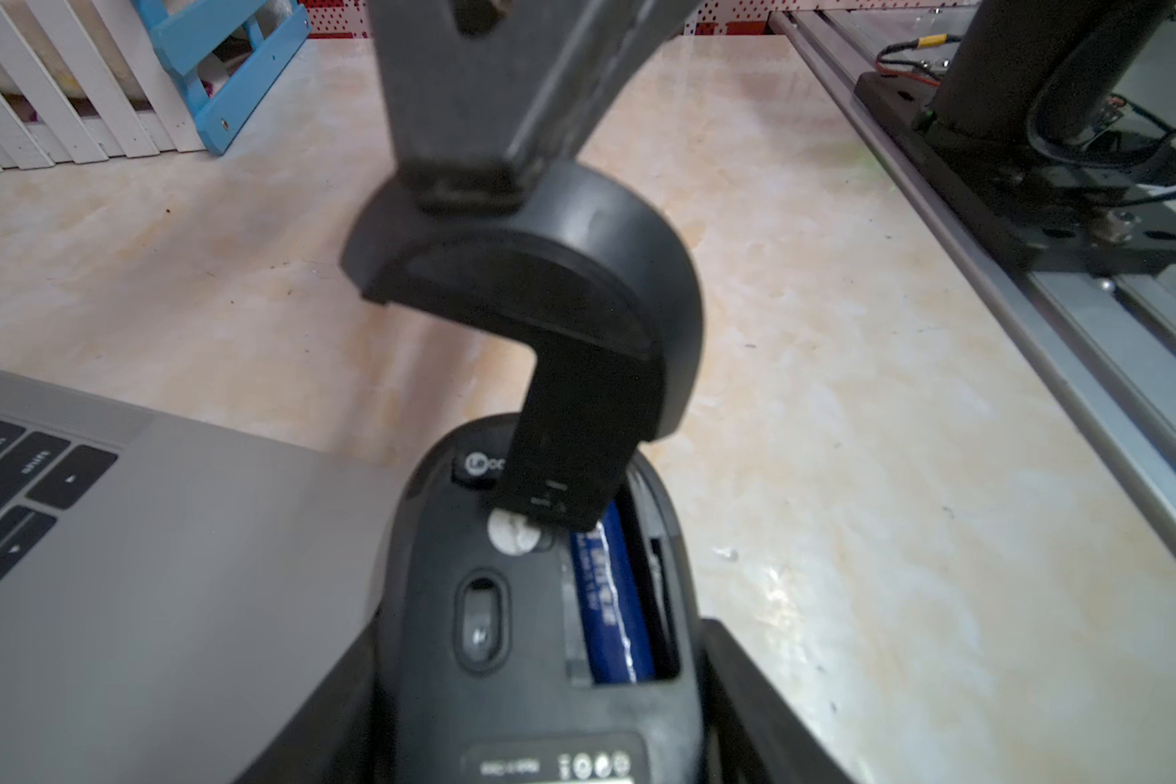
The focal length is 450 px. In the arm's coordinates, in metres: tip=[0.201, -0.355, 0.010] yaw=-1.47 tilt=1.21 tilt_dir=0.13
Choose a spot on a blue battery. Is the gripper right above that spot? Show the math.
Blue battery: pixel (617, 639)
Going straight down, the gripper lands at: (541, 648)
Offset right in the picture: about 0.014 m
Offset up in the picture: about -0.004 m
Picture right, in the arm's axes = (cos(yaw), sin(yaw)) = (cos(-1.47), sin(-1.47)) = (0.101, -0.995)
Picture up, in the arm's axes = (-sin(yaw), cos(yaw)) = (0.995, 0.101)
Move = offset right * picture right + offset up * picture up = 0.014 * (0.101, -0.995) + (-0.004) * (0.995, 0.101) = (-0.003, -0.014) m
Target = tip + move = (0.201, -0.355) + (-0.003, -0.014) = (0.198, -0.369) m
Length of the move = sqrt((-0.003)^2 + (-0.014)^2) = 0.014 m
Lined up (within 0.02 m)? 0.014 < 0.02, so yes
